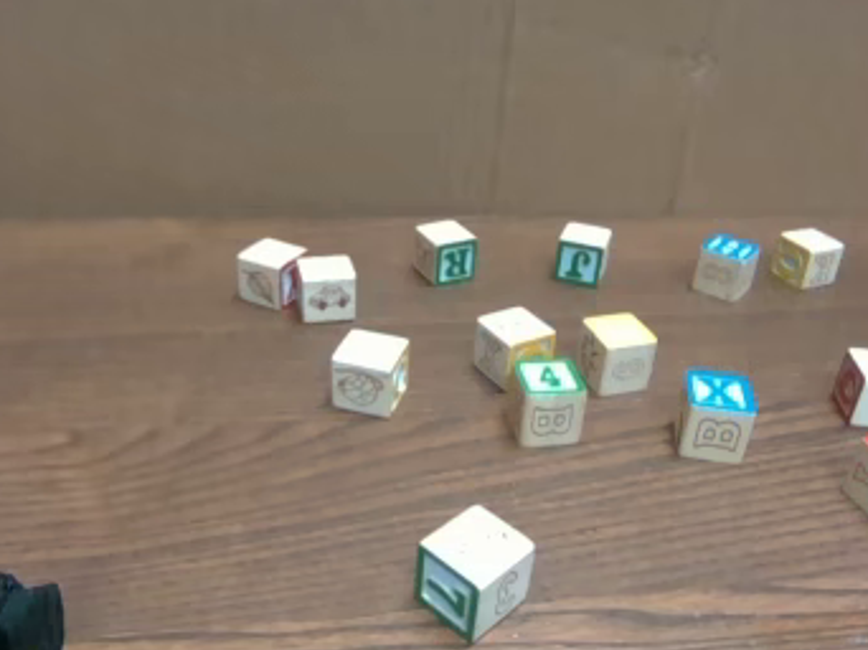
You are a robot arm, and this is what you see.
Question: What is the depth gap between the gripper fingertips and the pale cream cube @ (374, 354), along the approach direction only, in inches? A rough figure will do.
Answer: 11 in

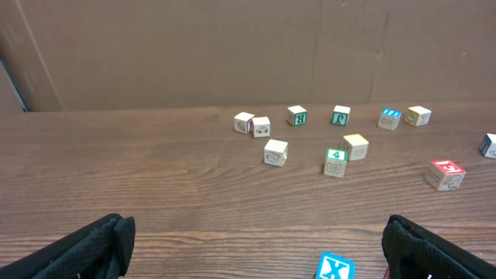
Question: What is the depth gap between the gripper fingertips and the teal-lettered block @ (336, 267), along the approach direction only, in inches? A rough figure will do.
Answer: 3 in

